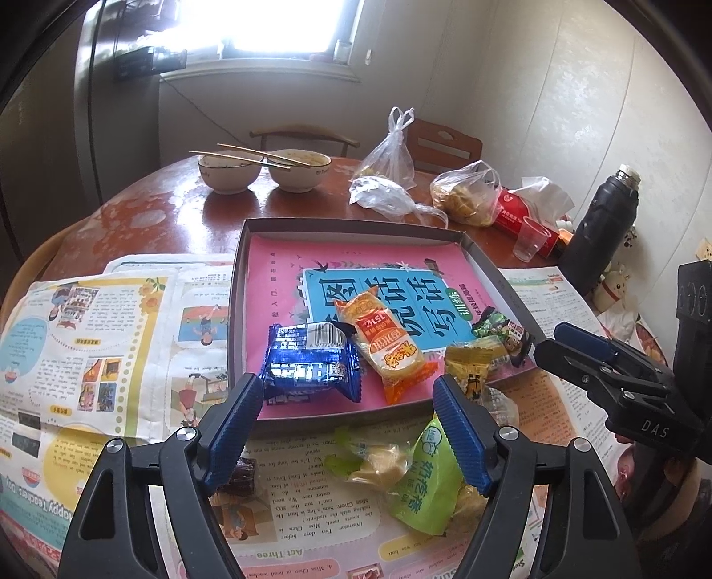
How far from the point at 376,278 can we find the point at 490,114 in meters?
1.320

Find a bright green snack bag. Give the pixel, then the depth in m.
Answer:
[423, 486], 0.139 m

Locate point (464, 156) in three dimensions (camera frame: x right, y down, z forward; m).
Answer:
(0.583, -0.761, 1.170)

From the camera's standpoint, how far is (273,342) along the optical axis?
7.50 inches

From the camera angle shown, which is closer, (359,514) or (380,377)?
(359,514)

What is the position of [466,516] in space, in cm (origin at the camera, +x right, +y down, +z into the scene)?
(6.9, 12.6, 11.7)

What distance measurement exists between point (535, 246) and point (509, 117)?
3.125ft

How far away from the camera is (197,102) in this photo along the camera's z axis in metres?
0.819

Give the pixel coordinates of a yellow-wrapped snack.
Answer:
(467, 361)

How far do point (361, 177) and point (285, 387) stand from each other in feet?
1.491

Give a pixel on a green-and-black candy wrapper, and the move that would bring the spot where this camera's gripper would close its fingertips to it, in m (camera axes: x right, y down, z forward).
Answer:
(499, 325), offset (0.151, -0.014, 0.120)

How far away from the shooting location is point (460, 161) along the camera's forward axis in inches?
44.98

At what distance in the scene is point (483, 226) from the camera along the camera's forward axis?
506 mm

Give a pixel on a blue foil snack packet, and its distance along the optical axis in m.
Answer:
[307, 370], 0.174 m

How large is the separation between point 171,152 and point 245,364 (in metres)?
1.296

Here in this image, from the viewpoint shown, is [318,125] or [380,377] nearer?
[380,377]

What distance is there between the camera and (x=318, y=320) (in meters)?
0.243

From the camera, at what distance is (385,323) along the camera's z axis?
0.719 feet

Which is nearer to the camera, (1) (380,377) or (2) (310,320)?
(1) (380,377)

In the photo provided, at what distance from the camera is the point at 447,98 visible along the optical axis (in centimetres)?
109.1

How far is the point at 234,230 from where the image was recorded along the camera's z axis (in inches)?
13.20

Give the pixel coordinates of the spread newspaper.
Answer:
(89,339)

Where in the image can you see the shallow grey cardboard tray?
[239, 285]
